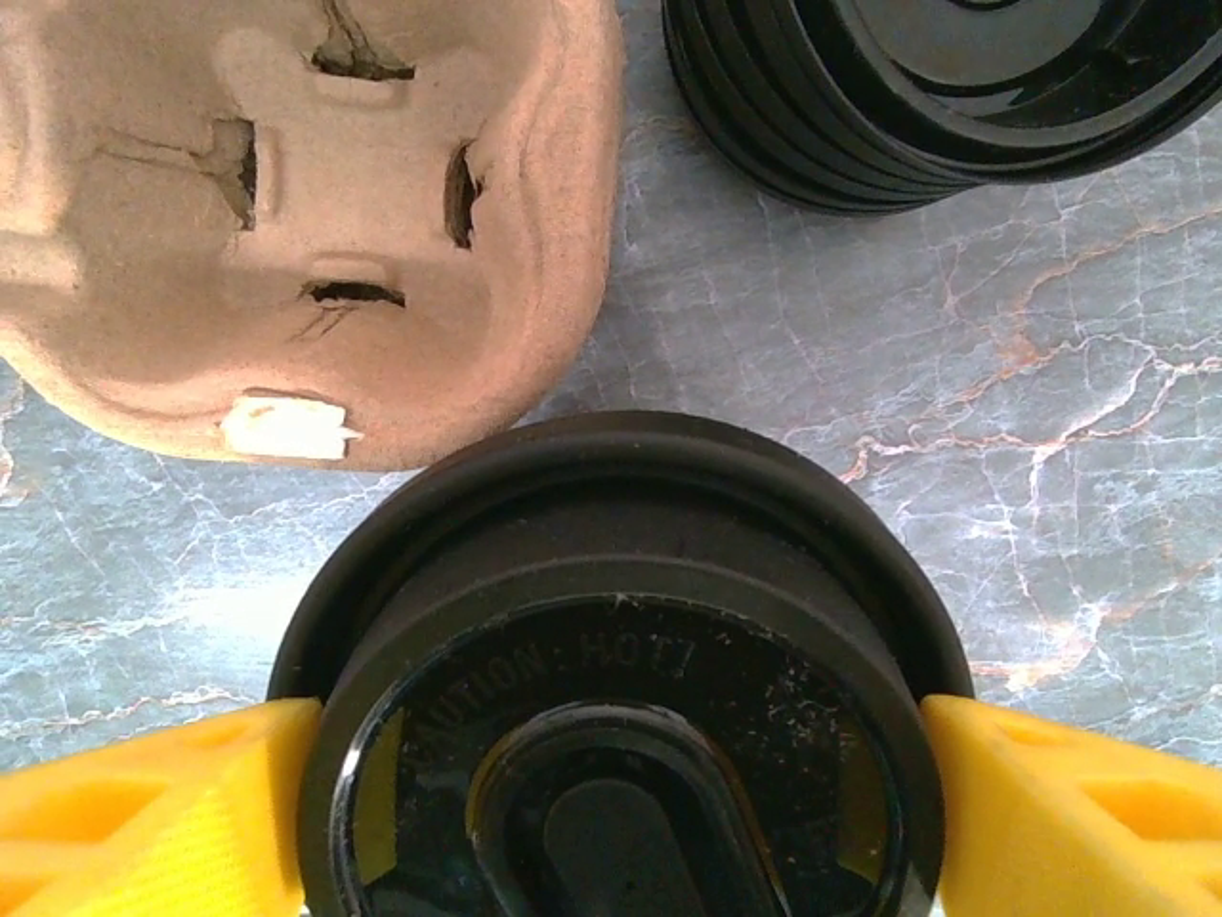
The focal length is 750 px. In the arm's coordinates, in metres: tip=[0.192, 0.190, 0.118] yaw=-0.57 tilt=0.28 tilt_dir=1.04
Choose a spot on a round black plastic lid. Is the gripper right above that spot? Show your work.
Round black plastic lid: at (632, 631)
Going straight down, the gripper lands at: (621, 733)
Gap right in the picture ≈ 0.001 m
Gap up in the picture ≈ 0.021 m
Picture right, in the arm's axes = (cos(yaw), sin(yaw)) = (cos(-0.57), sin(-0.57)) = (0.842, -0.540)
Picture up, in the arm's axes = (-sin(yaw), cos(yaw)) = (0.540, 0.842)
Move = gap right × picture right + gap up × picture up = 0.001 × (0.842, -0.540) + 0.021 × (0.540, 0.842) = (0.012, 0.017) m
Goal = tip + move = (0.192, 0.190) + (0.012, 0.017) = (0.204, 0.207) m
Length of the move = √(0.012² + 0.017²) = 0.021 m
Lined up (within 0.02 m)? 0.021 ≥ 0.02, so no
